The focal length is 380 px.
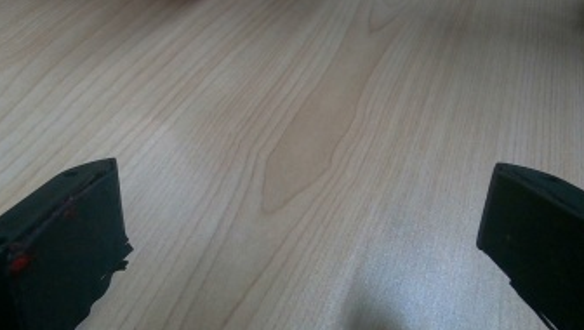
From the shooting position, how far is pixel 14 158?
0.130m

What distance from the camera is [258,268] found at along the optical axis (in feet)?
0.393

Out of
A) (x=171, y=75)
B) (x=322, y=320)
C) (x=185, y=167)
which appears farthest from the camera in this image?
(x=171, y=75)

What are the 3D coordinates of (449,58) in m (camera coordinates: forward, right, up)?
(0.204, 0.082, 0.056)

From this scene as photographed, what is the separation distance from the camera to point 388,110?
17.3 cm

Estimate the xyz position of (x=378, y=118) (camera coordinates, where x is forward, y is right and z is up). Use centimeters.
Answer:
(16.8, 3.7, 2.0)

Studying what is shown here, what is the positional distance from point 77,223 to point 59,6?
174mm

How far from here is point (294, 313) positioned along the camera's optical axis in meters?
0.113

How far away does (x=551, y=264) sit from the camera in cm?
7.5

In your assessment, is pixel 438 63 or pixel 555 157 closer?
pixel 555 157

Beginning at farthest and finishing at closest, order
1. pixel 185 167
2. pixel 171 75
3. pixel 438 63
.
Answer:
pixel 438 63 > pixel 171 75 > pixel 185 167

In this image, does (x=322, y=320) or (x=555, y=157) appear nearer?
(x=322, y=320)

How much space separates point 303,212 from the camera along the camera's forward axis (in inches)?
5.29

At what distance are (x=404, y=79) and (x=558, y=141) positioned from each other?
0.072 metres

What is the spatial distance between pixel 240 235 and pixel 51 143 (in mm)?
81

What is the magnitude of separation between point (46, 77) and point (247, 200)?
0.107m

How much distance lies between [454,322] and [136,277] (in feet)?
0.323

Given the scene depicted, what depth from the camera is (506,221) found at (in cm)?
8.5

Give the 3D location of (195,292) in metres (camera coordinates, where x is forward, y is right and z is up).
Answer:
(0.112, -0.029, -0.039)

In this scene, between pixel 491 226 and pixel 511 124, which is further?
pixel 511 124

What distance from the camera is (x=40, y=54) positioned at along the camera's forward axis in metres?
0.164

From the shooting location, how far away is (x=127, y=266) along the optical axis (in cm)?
11.4

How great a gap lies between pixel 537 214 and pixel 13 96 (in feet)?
0.598
